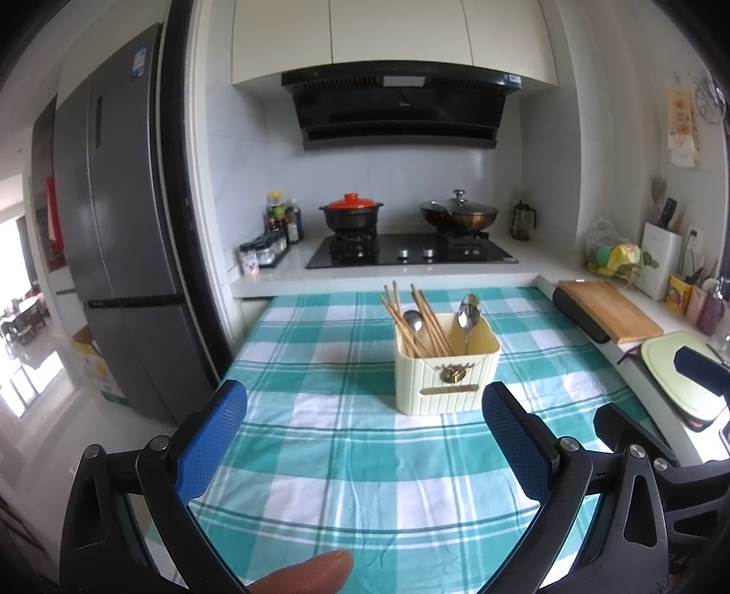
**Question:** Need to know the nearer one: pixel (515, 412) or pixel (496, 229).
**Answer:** Pixel (515, 412)

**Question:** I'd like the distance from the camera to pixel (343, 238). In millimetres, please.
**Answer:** 1069mm

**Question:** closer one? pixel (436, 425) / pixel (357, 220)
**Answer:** Pixel (436, 425)

